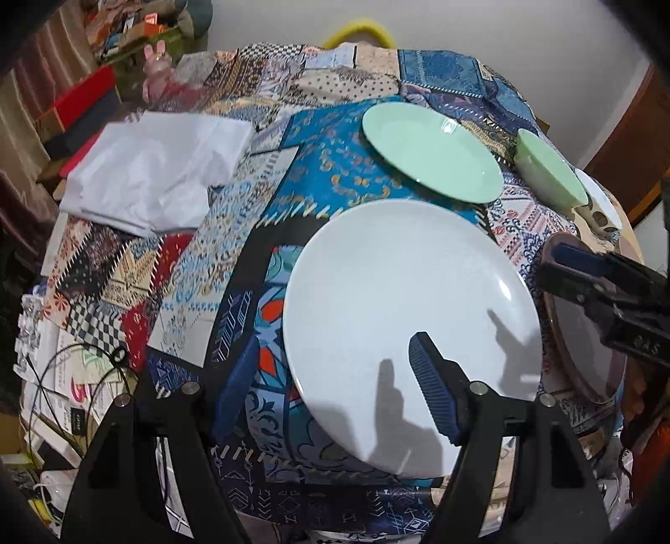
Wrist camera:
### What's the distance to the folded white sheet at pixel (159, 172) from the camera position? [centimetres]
38.0 centimetres.

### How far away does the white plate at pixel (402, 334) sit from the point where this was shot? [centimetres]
15.5 centimetres.

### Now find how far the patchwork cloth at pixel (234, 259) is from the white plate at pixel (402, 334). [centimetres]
14.0 centimetres.

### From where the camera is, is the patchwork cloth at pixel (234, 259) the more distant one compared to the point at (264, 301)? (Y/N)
Y.

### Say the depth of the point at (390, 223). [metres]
0.187 metres.

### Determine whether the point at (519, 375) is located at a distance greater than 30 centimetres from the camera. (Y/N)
N.

